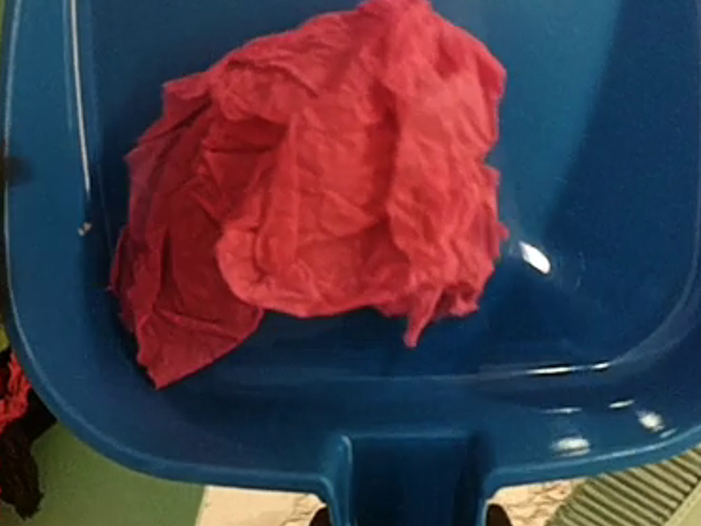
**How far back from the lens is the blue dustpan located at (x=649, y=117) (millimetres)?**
90

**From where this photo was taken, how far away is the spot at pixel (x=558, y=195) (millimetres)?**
93

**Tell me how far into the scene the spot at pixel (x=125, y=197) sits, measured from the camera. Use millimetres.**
100

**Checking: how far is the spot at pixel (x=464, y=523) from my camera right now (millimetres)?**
78

